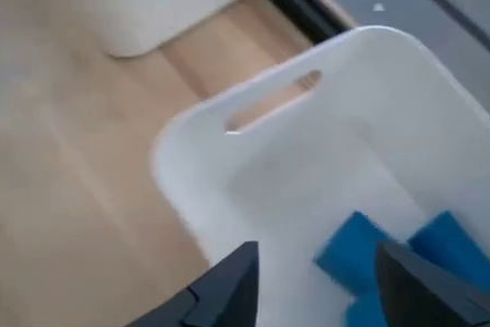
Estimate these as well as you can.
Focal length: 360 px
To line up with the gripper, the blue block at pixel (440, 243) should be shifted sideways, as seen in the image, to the left.
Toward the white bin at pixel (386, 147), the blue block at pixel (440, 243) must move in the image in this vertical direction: up.
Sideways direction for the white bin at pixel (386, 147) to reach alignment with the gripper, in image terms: left.
